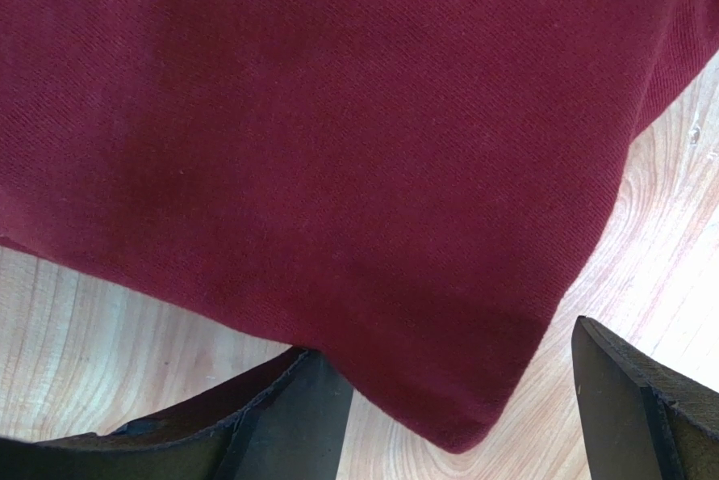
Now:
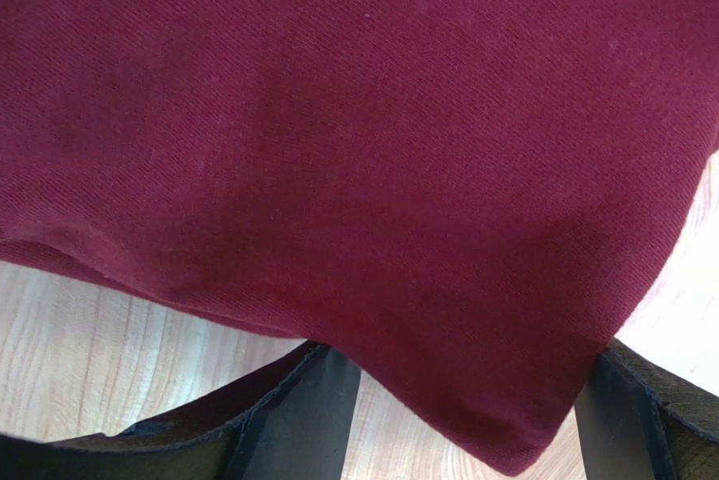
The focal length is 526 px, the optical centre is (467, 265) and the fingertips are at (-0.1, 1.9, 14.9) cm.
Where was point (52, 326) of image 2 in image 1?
out of view
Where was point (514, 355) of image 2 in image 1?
[446, 326]
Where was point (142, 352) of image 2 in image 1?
[50, 324]
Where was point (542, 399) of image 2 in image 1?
[483, 369]
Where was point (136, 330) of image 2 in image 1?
[44, 298]
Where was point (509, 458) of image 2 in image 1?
[451, 434]
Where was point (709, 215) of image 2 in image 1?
[656, 196]
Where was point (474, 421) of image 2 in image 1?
[414, 395]
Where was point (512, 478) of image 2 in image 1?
[459, 475]
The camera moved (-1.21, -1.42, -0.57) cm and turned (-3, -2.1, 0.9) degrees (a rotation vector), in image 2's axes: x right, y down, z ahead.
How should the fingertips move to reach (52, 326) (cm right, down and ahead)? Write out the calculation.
Match in image 1: out of view, so can't triangulate
Estimated depth ≈ 13.3 cm
Right of the camera ≈ -10.7 cm
Down from the camera ≈ 1.6 cm
Offset = (right, down, depth) - fingertips = (-10.7, 1.6, 13.3) - (-0.1, 1.9, 14.9) = (-10.6, -0.3, -1.6) cm
Would the fingertips close on that exact spot? no
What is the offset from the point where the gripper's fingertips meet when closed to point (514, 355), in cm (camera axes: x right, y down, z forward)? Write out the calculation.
Match in image 1: (446, 326)
Lens distortion: small
Corrected for the turn = (446, 326) rotated by (3, 2.1, -0.9) degrees = (466, 298)
Shift in y = 298 - 355 = -57 px
Pixels from centre = 298 - 265 = 33 px
Depth = (focal length × move down - pixels from centre × move ahead) / shift = (526 × (-1.42) - 33 × (-0.57)) / (-57) = (-746.92 - (-18.81)) / (-57) = -728.11 / (-57) = 12.8 cm
Right of the camera = (x - centre x) × depth / focal length = (514 - 467) × 12.8 / 526 = 1.1 cm
Down from the camera = (y - centre y) × depth / focal length = (355 - 265) × 12.8 / 526 = 2.2 cm
Offset = (right, down, depth) - fingertips = (1.1, 2.2, 12.8) - (-0.1, 1.9, 14.9) = (1.2, 0.3, -2.1) cm
Would the fingertips close on that exact spot? maybe
